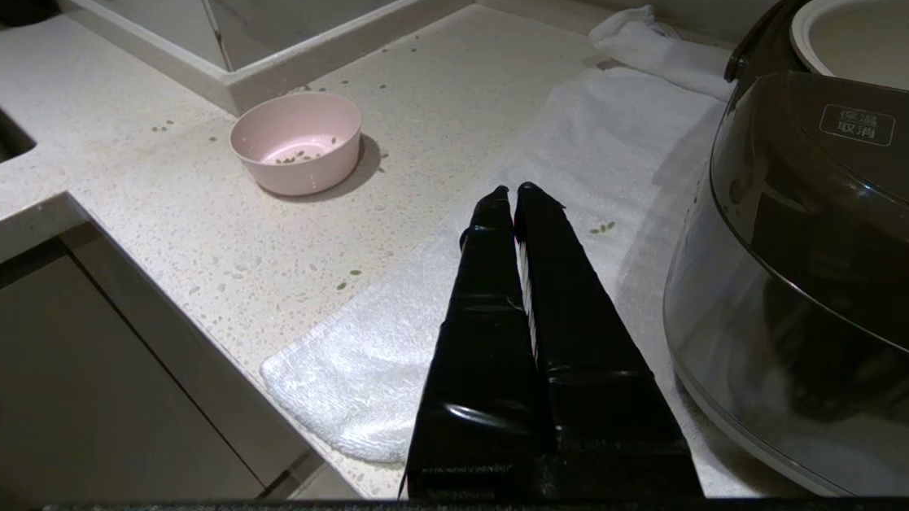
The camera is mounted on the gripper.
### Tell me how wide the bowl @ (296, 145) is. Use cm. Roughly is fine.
12

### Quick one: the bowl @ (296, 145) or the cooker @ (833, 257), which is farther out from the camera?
bowl

